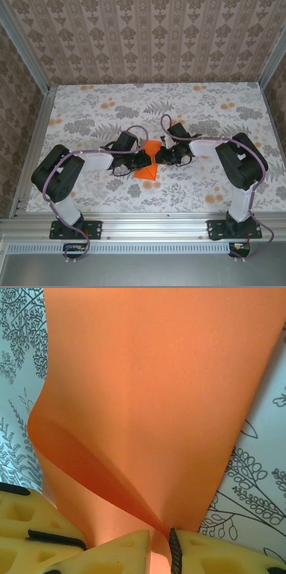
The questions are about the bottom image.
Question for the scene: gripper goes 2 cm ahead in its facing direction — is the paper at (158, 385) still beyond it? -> no
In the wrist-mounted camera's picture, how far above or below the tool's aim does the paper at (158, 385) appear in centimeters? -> I'd say 5.5 cm up.
